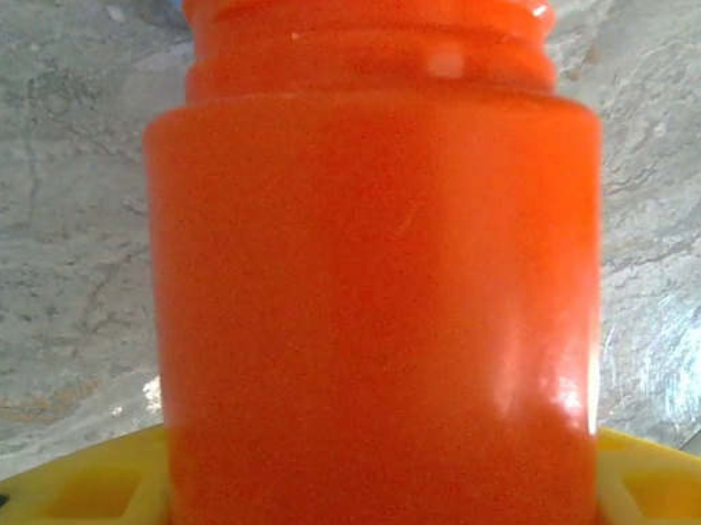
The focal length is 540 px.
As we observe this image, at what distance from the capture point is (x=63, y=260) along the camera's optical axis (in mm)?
106

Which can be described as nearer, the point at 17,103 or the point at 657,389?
the point at 17,103

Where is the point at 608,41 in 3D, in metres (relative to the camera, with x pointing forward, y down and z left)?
(0.141, -0.060, -0.071)

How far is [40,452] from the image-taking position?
116 mm

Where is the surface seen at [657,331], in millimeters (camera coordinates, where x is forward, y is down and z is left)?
(189, 25, -111)

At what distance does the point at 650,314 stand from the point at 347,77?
0.567ft

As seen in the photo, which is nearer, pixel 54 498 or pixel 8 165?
pixel 54 498

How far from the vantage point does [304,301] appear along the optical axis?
0.052m

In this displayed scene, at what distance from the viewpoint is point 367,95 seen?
1.95 inches

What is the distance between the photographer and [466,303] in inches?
2.05

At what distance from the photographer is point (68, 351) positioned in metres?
0.112

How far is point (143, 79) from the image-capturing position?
10.2 centimetres

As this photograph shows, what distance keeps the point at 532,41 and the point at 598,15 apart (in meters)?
0.099

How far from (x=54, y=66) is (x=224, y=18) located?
0.055 metres

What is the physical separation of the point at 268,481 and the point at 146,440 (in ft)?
0.103

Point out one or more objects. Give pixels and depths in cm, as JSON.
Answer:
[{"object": "uncapped orange bottle", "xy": [373, 296], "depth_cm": 5.1}]

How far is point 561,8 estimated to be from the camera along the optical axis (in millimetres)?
132
